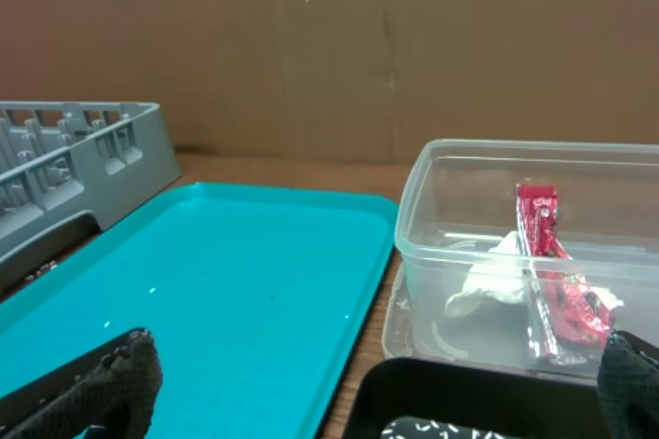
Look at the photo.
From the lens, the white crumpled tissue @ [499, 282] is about 12 inches away.
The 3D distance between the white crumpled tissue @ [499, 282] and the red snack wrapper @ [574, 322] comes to 2 inches.
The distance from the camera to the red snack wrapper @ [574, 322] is 11 inches.
